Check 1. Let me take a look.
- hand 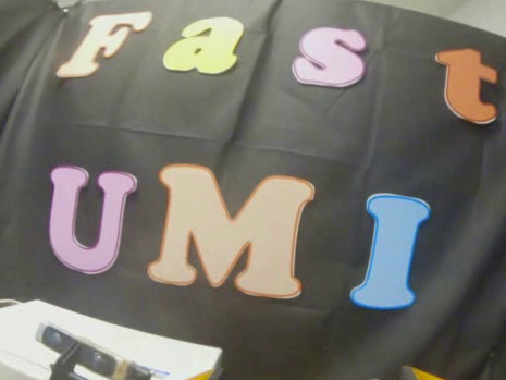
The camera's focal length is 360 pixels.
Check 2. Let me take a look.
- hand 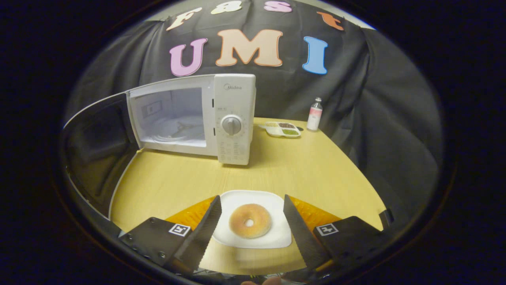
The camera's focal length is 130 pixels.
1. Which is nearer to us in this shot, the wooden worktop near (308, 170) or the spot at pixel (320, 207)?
spot at pixel (320, 207)
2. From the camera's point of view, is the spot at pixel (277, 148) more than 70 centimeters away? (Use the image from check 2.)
No.
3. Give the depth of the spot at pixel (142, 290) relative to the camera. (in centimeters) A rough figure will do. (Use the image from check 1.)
80
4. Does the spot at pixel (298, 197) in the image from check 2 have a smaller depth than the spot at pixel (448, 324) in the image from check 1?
Yes.
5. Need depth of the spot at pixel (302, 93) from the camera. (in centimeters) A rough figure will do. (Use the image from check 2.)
64
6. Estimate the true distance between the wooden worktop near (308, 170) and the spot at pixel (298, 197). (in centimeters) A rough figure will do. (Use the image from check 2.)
12
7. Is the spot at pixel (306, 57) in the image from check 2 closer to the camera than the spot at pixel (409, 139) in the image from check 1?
Yes.
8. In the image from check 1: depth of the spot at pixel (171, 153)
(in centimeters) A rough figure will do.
85
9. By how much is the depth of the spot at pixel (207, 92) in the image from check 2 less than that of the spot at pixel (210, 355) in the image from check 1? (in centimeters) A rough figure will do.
30
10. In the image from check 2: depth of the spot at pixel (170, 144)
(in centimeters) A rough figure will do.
34
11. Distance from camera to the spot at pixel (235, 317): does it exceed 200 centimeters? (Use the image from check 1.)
No.
